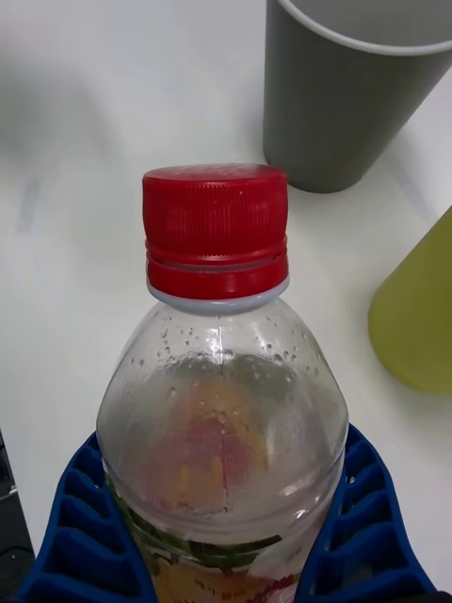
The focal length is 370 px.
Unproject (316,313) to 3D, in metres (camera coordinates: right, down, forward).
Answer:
(0.115, 0.011, 0.451)

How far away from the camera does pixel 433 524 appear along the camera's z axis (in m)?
0.389

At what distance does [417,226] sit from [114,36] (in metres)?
0.539

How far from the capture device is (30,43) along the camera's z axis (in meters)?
0.559

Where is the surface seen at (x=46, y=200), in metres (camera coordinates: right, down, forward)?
(-0.230, -0.137, 0.483)

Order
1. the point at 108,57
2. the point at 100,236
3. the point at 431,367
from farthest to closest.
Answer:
the point at 108,57 → the point at 100,236 → the point at 431,367

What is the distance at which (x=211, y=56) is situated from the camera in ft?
1.857

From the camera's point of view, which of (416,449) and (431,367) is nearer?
(431,367)

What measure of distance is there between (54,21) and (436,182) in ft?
2.059

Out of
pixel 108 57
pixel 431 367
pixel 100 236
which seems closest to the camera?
pixel 431 367

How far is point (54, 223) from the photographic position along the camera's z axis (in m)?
0.473

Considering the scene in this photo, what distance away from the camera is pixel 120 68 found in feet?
1.813

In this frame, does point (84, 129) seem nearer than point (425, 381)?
No

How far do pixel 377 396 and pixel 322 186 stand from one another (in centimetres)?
26.9

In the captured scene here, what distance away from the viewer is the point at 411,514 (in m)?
0.390

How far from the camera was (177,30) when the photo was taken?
1.902 feet

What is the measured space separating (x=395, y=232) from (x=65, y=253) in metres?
0.427

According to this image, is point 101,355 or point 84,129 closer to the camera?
point 101,355

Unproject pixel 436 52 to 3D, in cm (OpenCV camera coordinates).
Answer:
(16.0, -18.8, 27.2)

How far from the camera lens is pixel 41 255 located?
45.9cm

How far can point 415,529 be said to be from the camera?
38.5 cm

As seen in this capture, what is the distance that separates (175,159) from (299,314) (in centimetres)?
27.0

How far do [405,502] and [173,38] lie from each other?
2.336ft
